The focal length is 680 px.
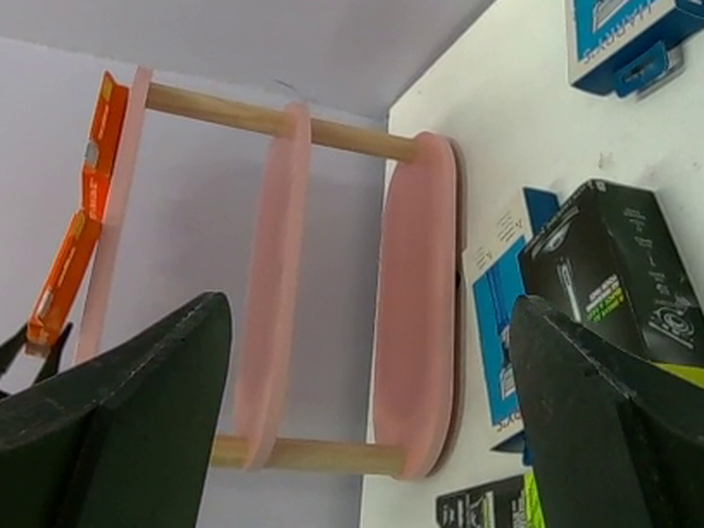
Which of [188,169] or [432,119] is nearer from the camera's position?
[432,119]

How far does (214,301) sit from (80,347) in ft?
1.554

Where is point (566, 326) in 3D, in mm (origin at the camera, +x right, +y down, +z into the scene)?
(37, 11, 117)

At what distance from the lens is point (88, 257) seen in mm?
588

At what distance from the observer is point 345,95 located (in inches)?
39.41

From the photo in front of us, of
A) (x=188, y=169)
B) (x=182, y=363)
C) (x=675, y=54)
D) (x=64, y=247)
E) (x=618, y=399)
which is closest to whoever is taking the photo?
(x=618, y=399)

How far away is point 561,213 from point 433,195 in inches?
11.59

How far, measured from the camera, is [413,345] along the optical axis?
74.3cm

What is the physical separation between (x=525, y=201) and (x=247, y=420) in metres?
0.344

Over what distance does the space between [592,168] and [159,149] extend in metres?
0.611

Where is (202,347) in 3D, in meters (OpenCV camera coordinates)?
(-0.028, 0.016, 0.130)

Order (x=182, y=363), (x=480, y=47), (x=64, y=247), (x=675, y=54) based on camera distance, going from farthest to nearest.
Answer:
(x=480, y=47), (x=64, y=247), (x=675, y=54), (x=182, y=363)

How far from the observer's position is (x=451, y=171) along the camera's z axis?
2.449ft

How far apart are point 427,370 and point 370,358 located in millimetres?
274

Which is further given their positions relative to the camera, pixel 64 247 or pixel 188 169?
pixel 188 169

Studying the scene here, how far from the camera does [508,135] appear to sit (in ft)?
2.188

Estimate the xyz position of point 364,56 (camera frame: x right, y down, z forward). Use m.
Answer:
(0.018, -0.279, 0.894)

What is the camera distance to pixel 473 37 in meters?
0.777

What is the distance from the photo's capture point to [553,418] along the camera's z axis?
4.36 inches

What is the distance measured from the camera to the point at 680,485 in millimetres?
65

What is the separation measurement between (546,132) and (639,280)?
236mm

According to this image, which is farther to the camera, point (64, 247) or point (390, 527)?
point (390, 527)

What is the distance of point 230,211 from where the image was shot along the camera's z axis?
3.105ft
